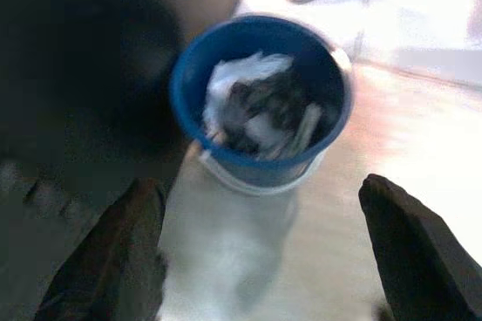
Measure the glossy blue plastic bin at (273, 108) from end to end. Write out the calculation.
Real span ≈ 26.8 cm
Edges: (188, 47), (326, 147)
Span in pixels = √((326 - 188)² + (147 - 47)²) = 170 px
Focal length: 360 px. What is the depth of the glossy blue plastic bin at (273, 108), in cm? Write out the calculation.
Depth = focal length × real span / span in pixels = 360 × 26.8 / 170 = 56.8 cm
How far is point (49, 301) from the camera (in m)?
0.065
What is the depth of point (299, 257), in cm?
69.1
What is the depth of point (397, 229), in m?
0.084
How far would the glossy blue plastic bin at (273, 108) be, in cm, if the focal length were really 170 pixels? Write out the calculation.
Depth = focal length × real span / span in pixels = 170 × 26.8 / 170 = 26.8 cm
